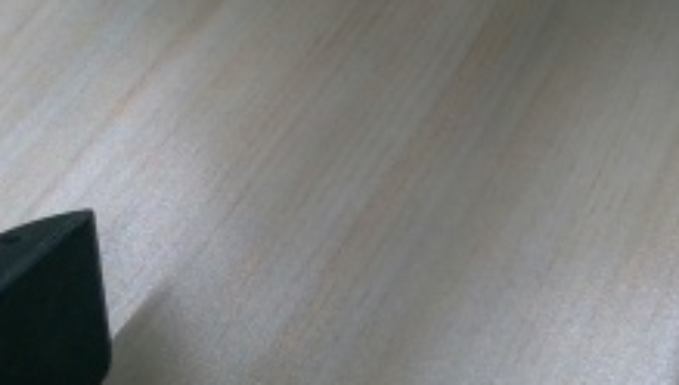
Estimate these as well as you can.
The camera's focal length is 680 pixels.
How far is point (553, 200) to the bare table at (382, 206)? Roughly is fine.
3 cm
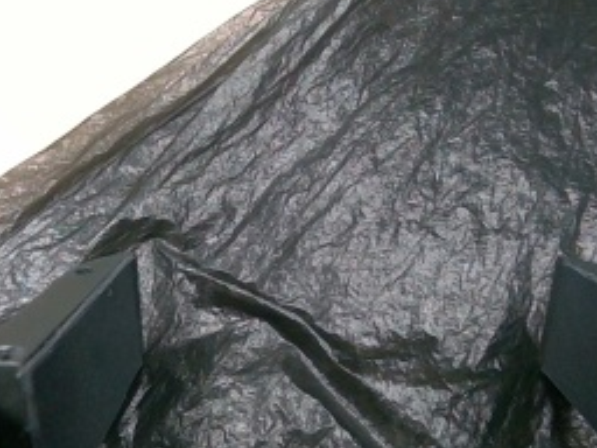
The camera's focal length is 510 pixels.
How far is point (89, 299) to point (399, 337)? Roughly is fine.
8 cm
